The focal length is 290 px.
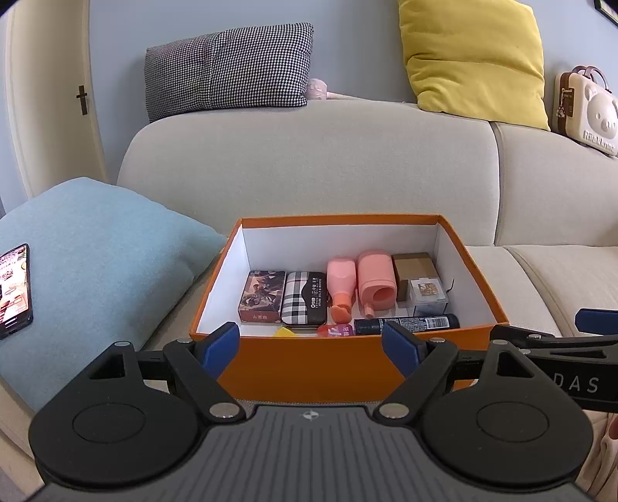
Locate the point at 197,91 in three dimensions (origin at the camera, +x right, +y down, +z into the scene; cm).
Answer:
(-27.8, -40.5, 55.8)

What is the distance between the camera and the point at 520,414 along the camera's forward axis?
49mm

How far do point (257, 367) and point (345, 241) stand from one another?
0.23 m

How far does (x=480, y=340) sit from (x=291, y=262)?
296 mm

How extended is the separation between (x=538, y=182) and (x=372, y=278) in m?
0.54

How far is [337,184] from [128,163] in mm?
527

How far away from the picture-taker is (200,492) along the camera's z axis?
35mm

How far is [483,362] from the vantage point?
0.08 meters

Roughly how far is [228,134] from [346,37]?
0.38m

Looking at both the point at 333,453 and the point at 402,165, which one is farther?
the point at 402,165

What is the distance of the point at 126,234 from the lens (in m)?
0.37

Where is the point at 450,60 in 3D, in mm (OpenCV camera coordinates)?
(304, -445, 469)

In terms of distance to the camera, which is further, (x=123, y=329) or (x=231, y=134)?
(x=231, y=134)

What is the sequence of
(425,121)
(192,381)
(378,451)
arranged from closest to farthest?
(378,451), (192,381), (425,121)

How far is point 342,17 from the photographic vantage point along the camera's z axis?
0.50 meters

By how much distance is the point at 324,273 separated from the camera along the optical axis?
0.44m

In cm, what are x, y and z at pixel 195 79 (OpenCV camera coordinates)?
(-28.3, -43.5, 54.6)

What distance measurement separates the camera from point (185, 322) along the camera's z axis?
1.330 feet

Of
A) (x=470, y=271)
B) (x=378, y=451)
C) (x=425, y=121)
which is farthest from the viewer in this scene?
(x=425, y=121)

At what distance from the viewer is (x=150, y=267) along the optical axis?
381 mm

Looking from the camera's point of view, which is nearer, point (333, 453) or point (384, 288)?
point (333, 453)

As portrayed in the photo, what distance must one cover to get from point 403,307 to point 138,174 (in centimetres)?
65.2

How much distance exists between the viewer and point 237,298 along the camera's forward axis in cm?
38.1
